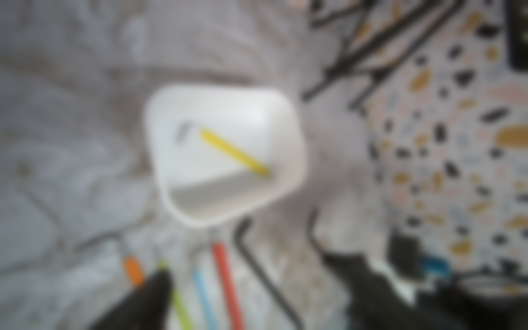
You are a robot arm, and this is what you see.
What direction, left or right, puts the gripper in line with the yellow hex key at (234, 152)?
Easy: left.

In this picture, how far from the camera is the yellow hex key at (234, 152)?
Depth: 312mm.

